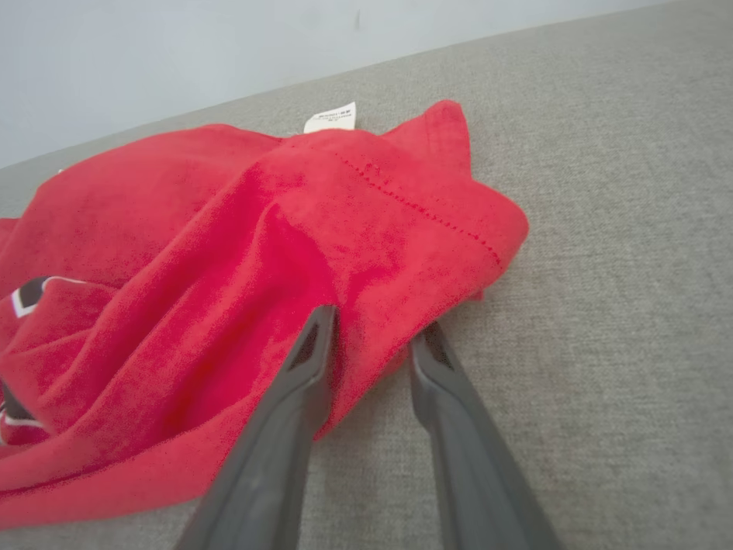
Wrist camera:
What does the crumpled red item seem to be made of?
Soft fabric
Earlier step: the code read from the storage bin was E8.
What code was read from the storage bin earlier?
E8
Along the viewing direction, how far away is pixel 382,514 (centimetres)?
9.5 centimeters
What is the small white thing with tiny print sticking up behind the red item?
It looks like a label or tag.
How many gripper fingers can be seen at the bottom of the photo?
There are two gripper fingers.
